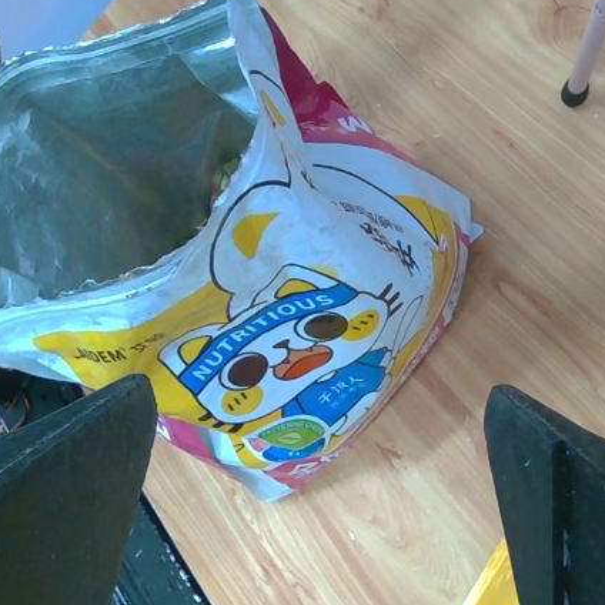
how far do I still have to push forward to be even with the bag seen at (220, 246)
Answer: 81 millimeters
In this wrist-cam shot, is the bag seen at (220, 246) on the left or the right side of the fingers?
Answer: left
